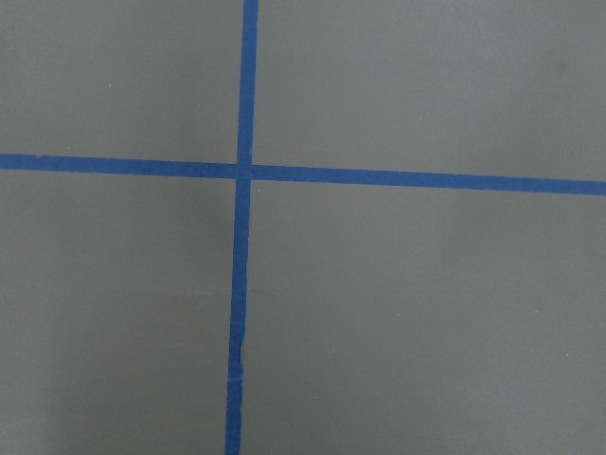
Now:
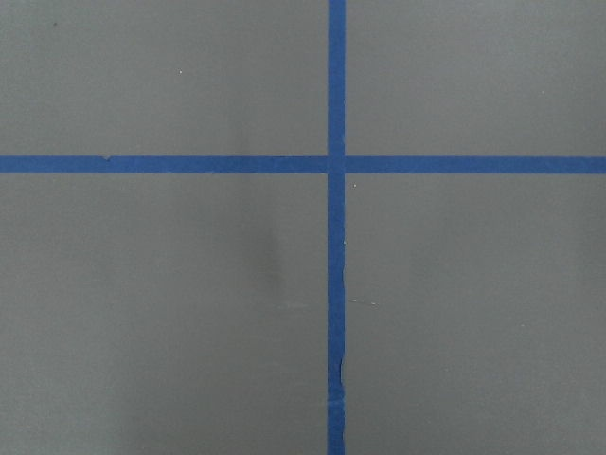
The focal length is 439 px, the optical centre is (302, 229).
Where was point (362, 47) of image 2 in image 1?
[269, 73]
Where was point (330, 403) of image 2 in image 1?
[230, 379]
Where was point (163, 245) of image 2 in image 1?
[86, 236]
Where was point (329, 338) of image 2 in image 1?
[232, 323]
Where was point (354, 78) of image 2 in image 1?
[262, 98]
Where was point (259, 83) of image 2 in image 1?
[179, 99]
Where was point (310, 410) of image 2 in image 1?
[212, 386]
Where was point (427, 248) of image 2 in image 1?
[319, 247]
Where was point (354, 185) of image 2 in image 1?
[259, 190]
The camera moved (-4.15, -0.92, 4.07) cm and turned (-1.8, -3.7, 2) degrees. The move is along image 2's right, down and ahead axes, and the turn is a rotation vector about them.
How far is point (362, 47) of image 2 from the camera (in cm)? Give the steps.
Match in image 1: (269, 73)
Lens distortion: small
Without the rotation = (269, 73) rotated by (1.8, 3.7, -2) degrees = (291, 59)
Parallax in x = 291 − 362 = -71 px
Pixels from centre = 291 − 302 = -11 px
Depth = (focal length × move right − pixels from centre × move ahead) / parallax = (439 × (-4.15) − (-11) × 4.07) / (-71) = (-1821.85 − (-44.77)) / (-71) = -1777.08 / (-71) = 25.0 cm
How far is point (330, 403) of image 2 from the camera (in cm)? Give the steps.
Match in image 1: (230, 379)
Lens distortion: small
Without the rotation = (230, 379) rotated by (1.8, 3.7, -2) degrees = (264, 365)
Parallax in x = 264 − 330 = -66 px
Pixels from centre = 264 − 302 = -38 px
Depth = (focal length × move right − pixels from centre × move ahead) / parallax = (439 × (-4.15) − (-38) × 4.07) / (-66) = (-1821.85 − (-154.66)) / (-66) = -1667.19 / (-66) = 25.3 cm
